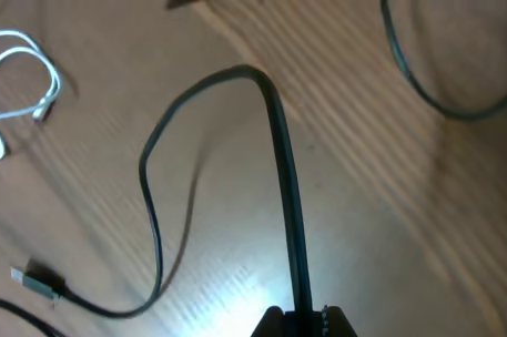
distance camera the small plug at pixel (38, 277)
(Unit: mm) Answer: approx. 307 mm
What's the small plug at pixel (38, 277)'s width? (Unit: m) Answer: approx. 0.023 m
